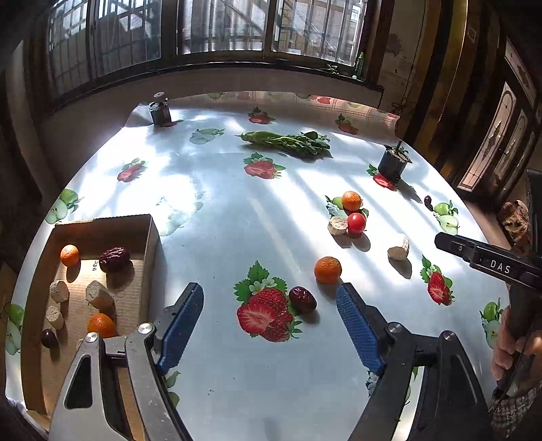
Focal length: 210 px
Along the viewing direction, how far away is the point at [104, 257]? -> 0.189 m
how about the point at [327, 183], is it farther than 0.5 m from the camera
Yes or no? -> No
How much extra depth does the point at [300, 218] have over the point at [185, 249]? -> 0.051 m
